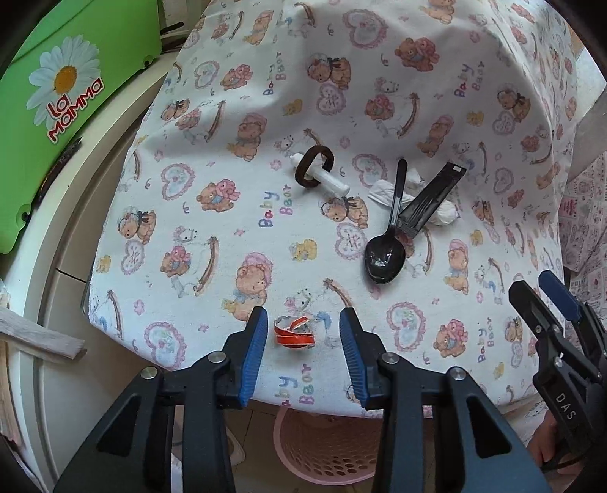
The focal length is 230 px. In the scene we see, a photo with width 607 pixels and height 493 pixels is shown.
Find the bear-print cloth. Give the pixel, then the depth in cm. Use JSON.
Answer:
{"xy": [235, 235], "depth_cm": 15.8}

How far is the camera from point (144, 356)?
125 millimetres

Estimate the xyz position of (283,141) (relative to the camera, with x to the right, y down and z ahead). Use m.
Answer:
(-0.016, -0.096, 0.184)

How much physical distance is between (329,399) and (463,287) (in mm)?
138

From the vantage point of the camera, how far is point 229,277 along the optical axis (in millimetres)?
148

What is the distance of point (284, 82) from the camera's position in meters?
0.145

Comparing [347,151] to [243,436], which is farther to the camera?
[243,436]

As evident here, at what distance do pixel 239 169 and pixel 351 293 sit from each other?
130 millimetres

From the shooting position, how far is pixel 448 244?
0.172 m

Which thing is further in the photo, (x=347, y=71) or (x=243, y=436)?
(x=243, y=436)

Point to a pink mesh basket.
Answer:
(326,448)

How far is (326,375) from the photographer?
0.132 meters

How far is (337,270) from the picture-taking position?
0.157 m

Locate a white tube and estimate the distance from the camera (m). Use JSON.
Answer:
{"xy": [334, 184], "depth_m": 0.165}

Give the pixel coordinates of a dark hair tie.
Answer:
(313, 167)

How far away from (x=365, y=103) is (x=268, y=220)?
0.404 feet

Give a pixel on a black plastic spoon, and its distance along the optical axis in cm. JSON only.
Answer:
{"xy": [385, 258], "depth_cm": 15.1}

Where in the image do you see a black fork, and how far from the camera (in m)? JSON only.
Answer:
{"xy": [429, 205], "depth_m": 0.162}

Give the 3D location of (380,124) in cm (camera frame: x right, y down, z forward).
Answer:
(6.5, -10.6, 16.4)

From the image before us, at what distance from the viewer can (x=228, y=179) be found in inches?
6.84

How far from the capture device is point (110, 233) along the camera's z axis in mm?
146

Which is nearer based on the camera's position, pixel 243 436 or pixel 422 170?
pixel 422 170

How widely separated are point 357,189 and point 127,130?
0.285m
